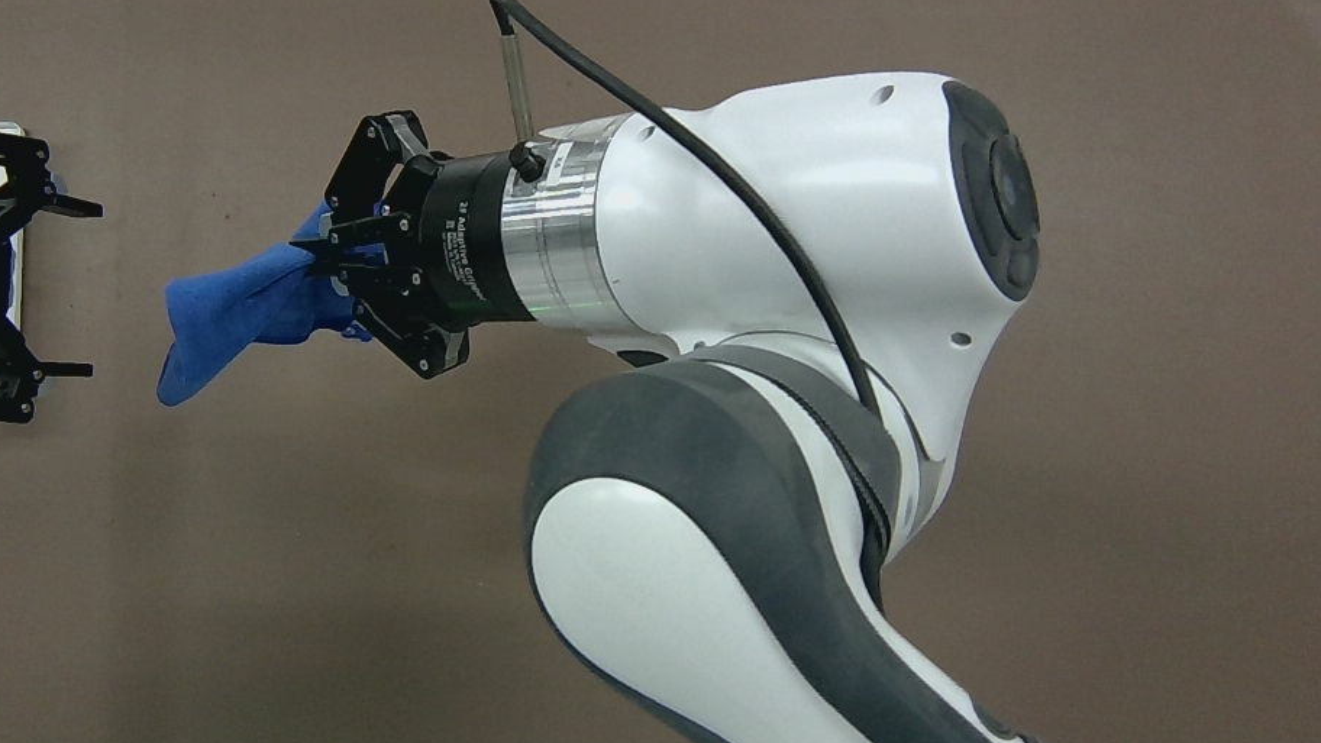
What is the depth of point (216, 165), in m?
0.866
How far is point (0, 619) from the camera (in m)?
0.819
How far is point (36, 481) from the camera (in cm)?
83.9
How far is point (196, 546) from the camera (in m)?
0.839
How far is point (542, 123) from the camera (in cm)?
87.0
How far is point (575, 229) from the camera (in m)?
0.362
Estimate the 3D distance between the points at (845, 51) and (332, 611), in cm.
66.1
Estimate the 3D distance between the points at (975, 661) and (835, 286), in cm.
65.6
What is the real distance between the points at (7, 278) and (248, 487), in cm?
37.6
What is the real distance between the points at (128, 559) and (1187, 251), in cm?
94.2
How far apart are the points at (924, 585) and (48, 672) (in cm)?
73.5
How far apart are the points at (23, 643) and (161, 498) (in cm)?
15.9
